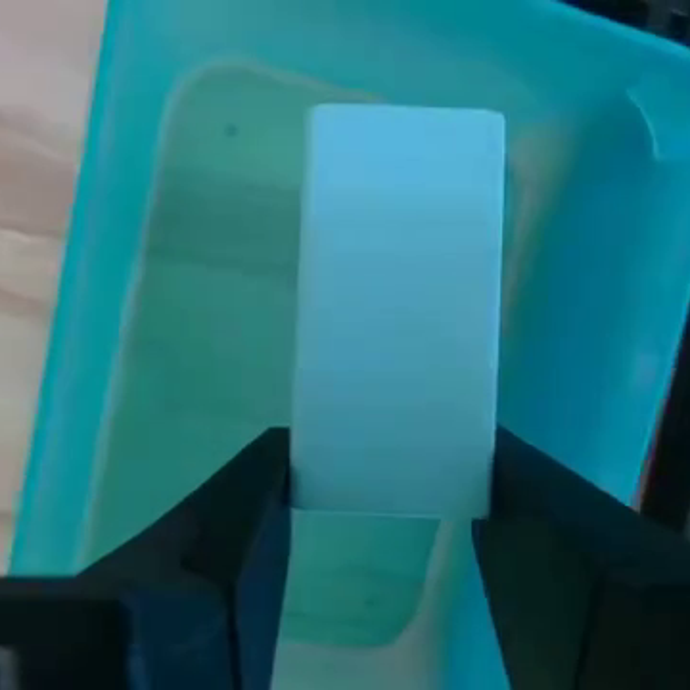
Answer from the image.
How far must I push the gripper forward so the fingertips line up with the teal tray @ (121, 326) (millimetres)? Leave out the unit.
72
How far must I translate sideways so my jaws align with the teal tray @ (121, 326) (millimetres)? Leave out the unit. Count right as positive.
-64
